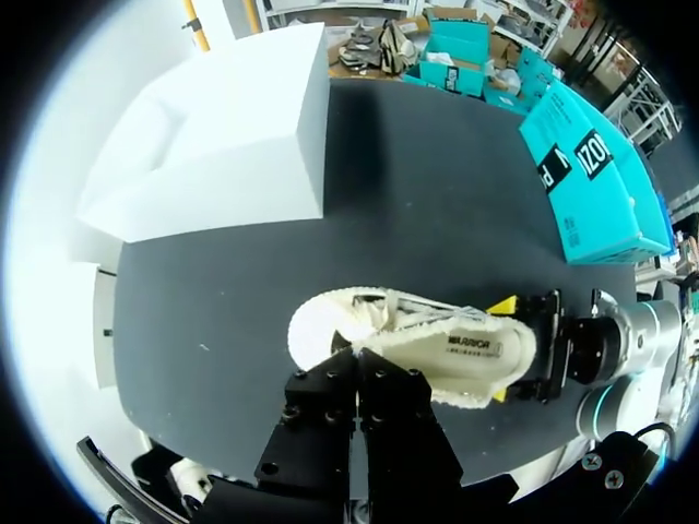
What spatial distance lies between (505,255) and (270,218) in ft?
0.99

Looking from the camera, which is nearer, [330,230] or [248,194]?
[248,194]

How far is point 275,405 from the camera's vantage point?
0.23 meters

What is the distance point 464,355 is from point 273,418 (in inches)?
9.07

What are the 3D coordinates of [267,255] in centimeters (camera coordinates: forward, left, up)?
(26.2, 10.6, 1.5)

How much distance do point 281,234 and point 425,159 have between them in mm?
221

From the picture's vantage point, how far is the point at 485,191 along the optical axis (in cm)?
28.2

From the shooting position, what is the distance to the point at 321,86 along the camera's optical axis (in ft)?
0.75

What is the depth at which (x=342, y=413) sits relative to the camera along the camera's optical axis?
6.8 centimetres

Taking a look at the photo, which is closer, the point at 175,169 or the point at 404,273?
the point at 175,169

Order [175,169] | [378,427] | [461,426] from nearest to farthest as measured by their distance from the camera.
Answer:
1. [378,427]
2. [175,169]
3. [461,426]

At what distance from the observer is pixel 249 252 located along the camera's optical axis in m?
0.26

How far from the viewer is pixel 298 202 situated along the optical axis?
0.23m

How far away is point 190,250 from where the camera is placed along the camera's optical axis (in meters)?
0.26

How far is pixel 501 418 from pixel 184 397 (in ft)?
1.45

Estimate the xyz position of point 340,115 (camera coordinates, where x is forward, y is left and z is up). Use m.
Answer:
(0.313, 0.026, 0.248)

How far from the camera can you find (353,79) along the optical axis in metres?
0.34

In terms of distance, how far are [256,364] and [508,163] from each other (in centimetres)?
47.4

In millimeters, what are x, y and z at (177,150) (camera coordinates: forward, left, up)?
(137, 157, 104)

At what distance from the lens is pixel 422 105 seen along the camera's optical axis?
321 millimetres

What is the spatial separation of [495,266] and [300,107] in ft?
0.91

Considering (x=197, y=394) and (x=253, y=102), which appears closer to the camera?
(x=253, y=102)

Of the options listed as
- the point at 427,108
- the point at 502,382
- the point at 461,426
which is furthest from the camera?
the point at 427,108
